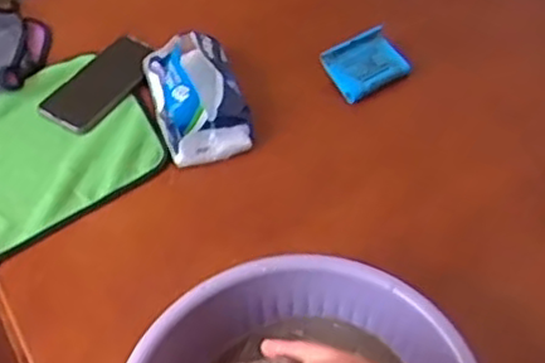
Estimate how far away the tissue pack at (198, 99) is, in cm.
87.9
